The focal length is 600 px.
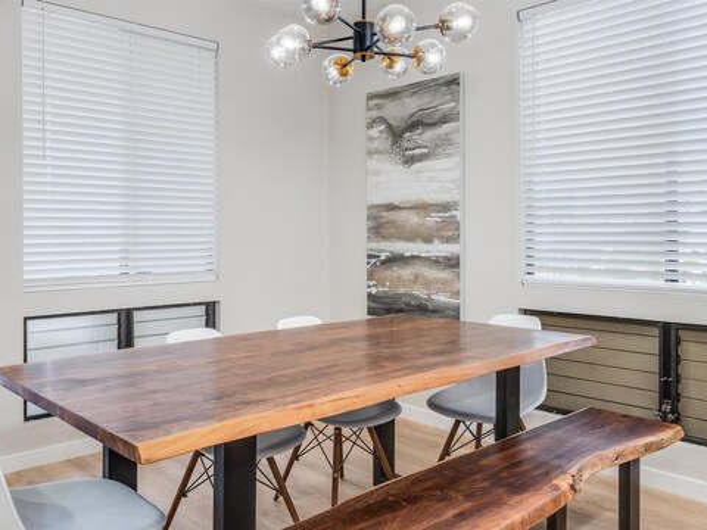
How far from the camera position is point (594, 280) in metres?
3.37

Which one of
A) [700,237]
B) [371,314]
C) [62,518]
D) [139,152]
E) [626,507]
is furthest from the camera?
[371,314]

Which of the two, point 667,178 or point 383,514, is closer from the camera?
point 383,514

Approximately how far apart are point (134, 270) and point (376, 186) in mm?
1818

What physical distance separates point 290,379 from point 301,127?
3151mm

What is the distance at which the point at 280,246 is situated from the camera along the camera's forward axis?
14.7 feet

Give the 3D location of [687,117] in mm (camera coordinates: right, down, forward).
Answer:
(1634, -727, 3033)

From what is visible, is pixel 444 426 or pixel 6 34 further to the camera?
pixel 444 426

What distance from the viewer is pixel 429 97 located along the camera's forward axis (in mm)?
4041

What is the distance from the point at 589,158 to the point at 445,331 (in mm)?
1405

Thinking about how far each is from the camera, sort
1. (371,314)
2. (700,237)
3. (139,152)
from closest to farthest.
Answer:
(700,237) < (139,152) < (371,314)

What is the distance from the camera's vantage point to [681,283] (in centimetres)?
307

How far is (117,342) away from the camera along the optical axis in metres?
3.63

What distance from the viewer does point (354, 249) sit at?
4.63 metres

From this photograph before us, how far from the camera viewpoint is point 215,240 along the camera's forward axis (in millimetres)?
4079

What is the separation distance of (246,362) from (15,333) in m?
1.93

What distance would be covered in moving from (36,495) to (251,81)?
10.6 feet

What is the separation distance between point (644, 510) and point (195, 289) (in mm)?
2827

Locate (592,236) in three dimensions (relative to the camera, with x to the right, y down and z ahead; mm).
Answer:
(1316, -158, 3376)

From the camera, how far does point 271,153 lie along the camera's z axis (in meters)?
4.38

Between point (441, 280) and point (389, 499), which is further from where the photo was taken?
point (441, 280)

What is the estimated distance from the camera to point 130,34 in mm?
3617

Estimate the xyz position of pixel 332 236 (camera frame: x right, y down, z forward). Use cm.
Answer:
(-18, -23, 479)
